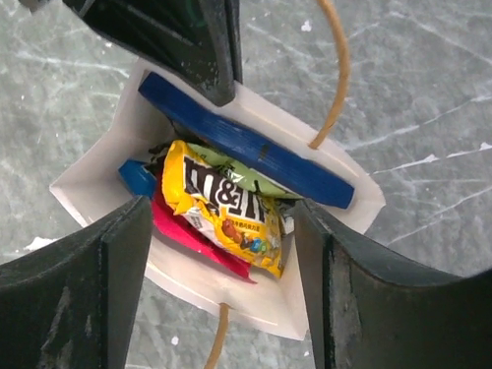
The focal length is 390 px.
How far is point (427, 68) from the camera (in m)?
0.458
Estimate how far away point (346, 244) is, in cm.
9.2
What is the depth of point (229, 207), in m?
0.234
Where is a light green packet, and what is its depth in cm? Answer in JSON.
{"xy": [248, 179], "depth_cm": 23.8}
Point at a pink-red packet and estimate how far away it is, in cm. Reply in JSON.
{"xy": [176, 228], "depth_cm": 23.5}
